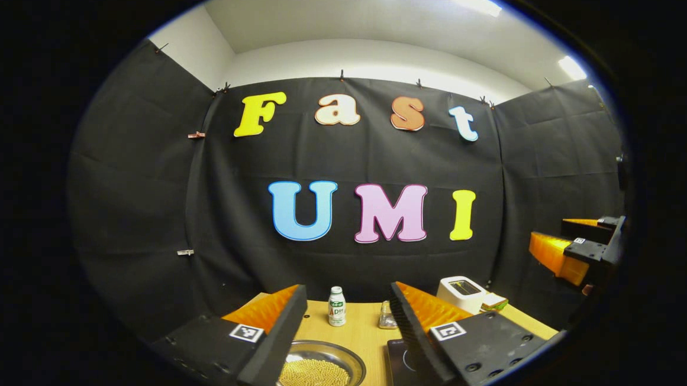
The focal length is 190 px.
What distance is the spot at [234, 295] from the camera at? Reply in plain English. -> Maybe 794 mm.
Find the depth of the spot at [433, 220]. Reply in plain English. -> Around 867 mm.
Checking: how far is the spot at [503, 240] from my camera right now? Reply in plain English. -> About 821 mm.
How far does the spot at [204, 268] lie from the point of view of this shot? Reply in plain English. -> Approximately 777 mm.
